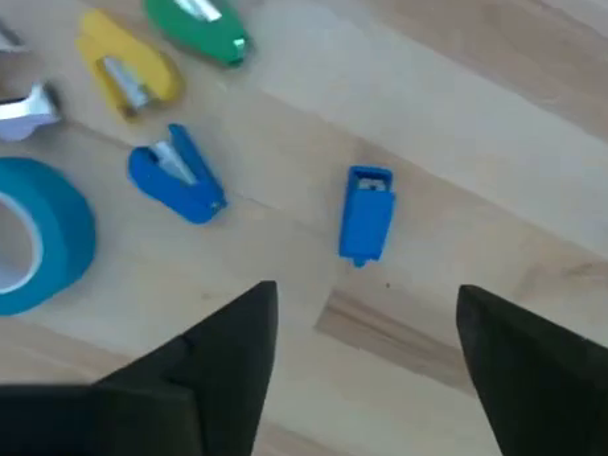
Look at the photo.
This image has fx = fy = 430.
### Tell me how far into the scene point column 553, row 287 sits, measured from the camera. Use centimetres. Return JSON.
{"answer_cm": 19}

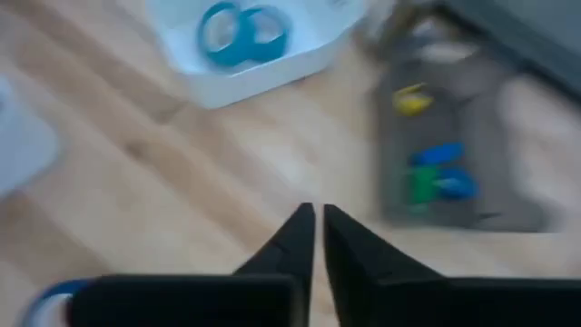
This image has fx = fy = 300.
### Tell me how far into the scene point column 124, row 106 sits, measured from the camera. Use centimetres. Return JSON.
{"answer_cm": 32}

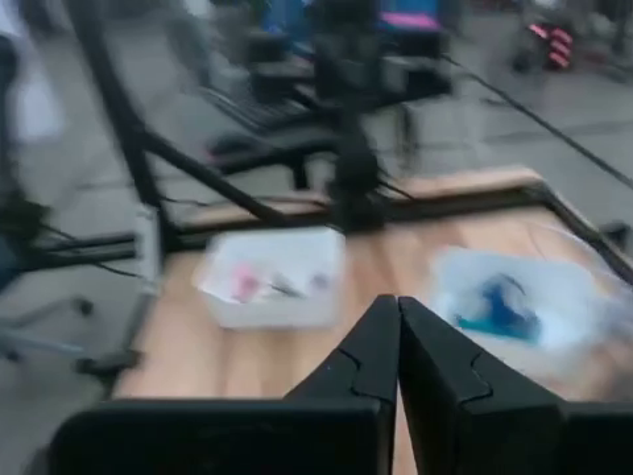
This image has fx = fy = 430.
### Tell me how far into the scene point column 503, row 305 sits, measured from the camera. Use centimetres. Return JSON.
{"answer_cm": 52}

